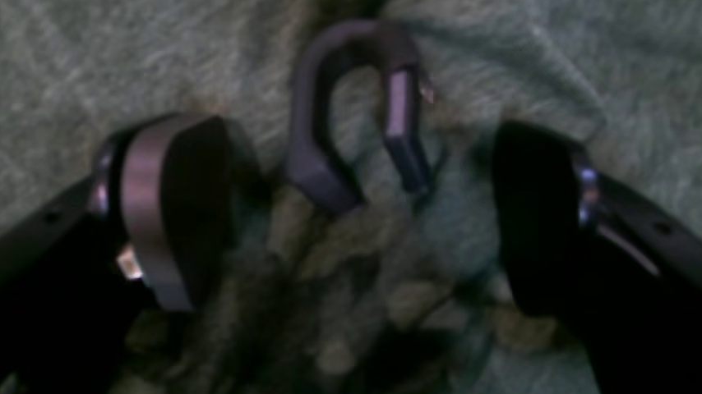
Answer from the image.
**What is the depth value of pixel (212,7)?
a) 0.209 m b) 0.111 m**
b)

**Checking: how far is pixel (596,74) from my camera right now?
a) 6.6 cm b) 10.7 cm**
b)

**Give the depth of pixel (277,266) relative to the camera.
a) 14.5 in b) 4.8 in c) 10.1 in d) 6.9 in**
b)

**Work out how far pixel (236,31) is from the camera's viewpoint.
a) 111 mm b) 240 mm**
a)

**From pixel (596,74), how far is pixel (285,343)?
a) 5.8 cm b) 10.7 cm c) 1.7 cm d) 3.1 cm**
b)

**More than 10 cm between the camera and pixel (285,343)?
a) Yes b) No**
a)

